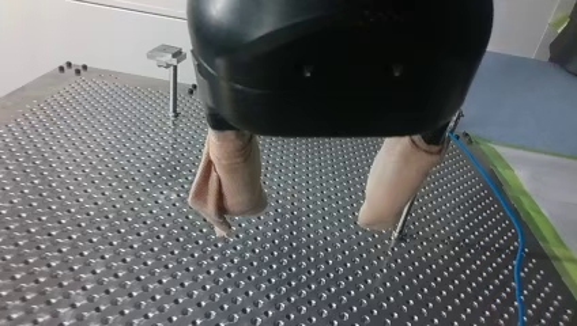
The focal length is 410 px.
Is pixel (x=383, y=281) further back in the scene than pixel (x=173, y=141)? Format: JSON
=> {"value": false}
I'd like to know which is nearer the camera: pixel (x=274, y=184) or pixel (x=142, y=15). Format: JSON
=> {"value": "pixel (x=274, y=184)"}
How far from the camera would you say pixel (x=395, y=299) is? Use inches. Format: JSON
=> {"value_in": 16.7}
